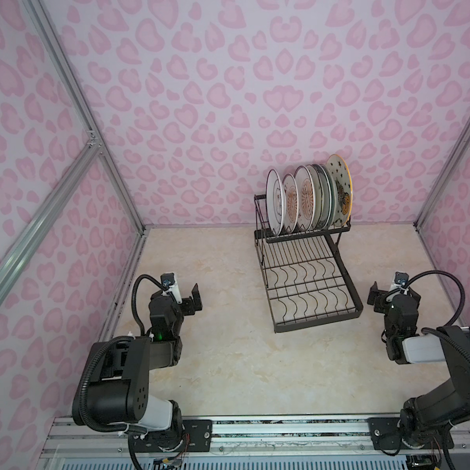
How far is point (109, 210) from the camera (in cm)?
106.0
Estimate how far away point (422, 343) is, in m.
0.626
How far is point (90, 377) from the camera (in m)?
0.421
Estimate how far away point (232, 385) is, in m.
0.836
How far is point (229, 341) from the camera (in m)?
0.915
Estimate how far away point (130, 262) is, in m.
1.175
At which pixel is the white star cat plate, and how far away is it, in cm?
(344, 200), 86.8 cm
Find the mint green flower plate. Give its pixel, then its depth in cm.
(327, 217), 84.1 cm
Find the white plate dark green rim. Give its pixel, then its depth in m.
(326, 217), 0.841 m
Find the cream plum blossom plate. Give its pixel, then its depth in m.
(317, 219), 0.837 m
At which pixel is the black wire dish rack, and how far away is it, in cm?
(309, 281), 102.7 cm
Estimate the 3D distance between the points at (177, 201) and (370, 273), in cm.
79.8
